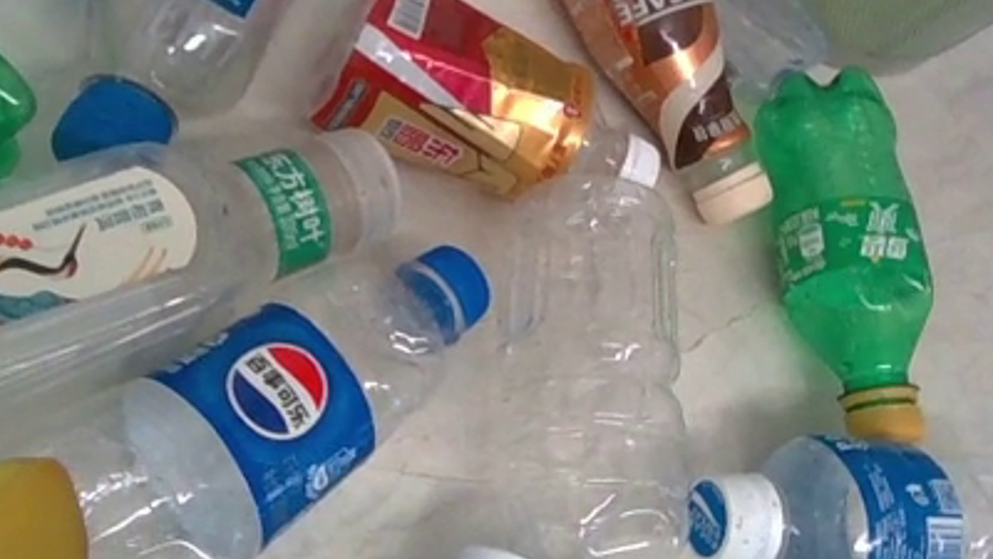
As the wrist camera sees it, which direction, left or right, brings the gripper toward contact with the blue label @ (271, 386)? Left.
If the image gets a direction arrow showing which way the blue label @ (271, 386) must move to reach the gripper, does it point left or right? Right.
